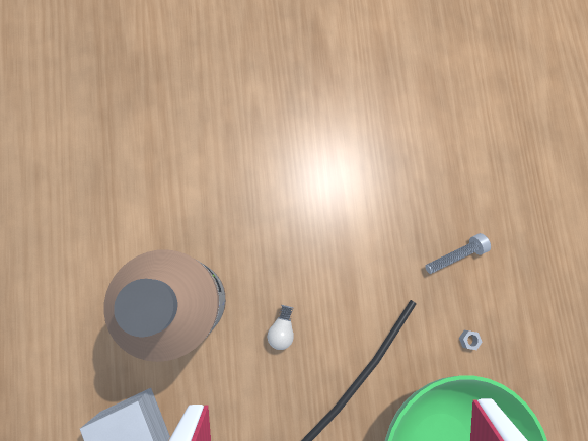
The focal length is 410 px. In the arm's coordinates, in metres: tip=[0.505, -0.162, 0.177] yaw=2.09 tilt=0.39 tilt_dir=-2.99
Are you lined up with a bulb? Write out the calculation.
Bulb: at (281, 331)
Spot straight below the gripper: (284, 343)
Error right in the picture ≈ -0.002 m
Error up in the picture ≈ 0.010 m
Picture right, in the arm's axes = (cos(yaw), sin(yaw)) = (cos(2.09), sin(2.09)) = (-0.496, 0.868)
Picture up, in the arm's axes = (-sin(yaw), cos(yaw)) = (-0.868, -0.496)
Move = error right * picture right + error up * picture up = -0.002 * (-0.496, 0.868) + 0.010 * (-0.868, -0.496) = (-0.008, -0.007) m
New position = tip + move = (0.505, -0.162) + (-0.008, -0.007) = (0.497, -0.169) m
Length of the move = sqrt((-0.008)^2 + (-0.007)^2) = 0.011 m
Lined up (within 0.02 m)? 0.011 < 0.02, so yes
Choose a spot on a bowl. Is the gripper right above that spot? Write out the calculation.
Bowl: at (449, 424)
Spot straight below the gripper: (284, 343)
Error right in the picture ≈ 0.150 m
Error up in the picture ≈ -0.078 m
Picture right, in the arm's axes = (cos(yaw), sin(yaw)) = (cos(2.09), sin(2.09)) = (-0.496, 0.868)
Picture up, in the arm's axes = (-sin(yaw), cos(yaw)) = (-0.868, -0.496)
Move = error right * picture right + error up * picture up = 0.150 * (-0.496, 0.868) + (-0.078) * (-0.868, -0.496) = (-0.007, 0.169) m
New position = tip + move = (0.505, -0.162) + (-0.007, 0.169) = (0.498, 0.007) m
Length of the move = sqrt((-0.007)^2 + 0.169^2) = 0.169 m
Lined up (within 0.02 m)? 0.169 >= 0.02, so no
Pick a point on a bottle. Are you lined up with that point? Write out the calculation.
Bottle: at (160, 305)
Spot straight below the gripper: (284, 343)
Error right in the picture ≈ -0.075 m
Error up in the picture ≈ 0.038 m
Picture right, in the arm's axes = (cos(yaw), sin(yaw)) = (cos(2.09), sin(2.09)) = (-0.496, 0.868)
Picture up, in the arm's axes = (-sin(yaw), cos(yaw)) = (-0.868, -0.496)
Move = error right * picture right + error up * picture up = -0.075 * (-0.496, 0.868) + 0.038 * (-0.868, -0.496) = (0.004, -0.084) m
New position = tip + move = (0.505, -0.162) + (0.004, -0.084) = (0.509, -0.246) m
Length of the move = sqrt(0.004^2 + (-0.084)^2) = 0.084 m
Lined up (within 0.02 m)? 0.084 >= 0.02, so no
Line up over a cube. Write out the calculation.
Cube: at (127, 433)
Spot straight below the gripper: (284, 343)
Error right in the picture ≈ -0.117 m
Error up in the picture ≈ -0.055 m
Picture right, in the arm's axes = (cos(yaw), sin(yaw)) = (cos(2.09), sin(2.09)) = (-0.496, 0.868)
Picture up, in the arm's axes = (-sin(yaw), cos(yaw)) = (-0.868, -0.496)
Move = error right * picture right + error up * picture up = -0.117 * (-0.496, 0.868) + (-0.055) * (-0.868, -0.496) = (0.106, -0.074) m
New position = tip + move = (0.505, -0.162) + (0.106, -0.074) = (0.611, -0.236) m
Length of the move = sqrt(0.106^2 + (-0.074)^2) = 0.129 m
Lined up already (within 0.02 m)? 0.129 >= 0.02, so no
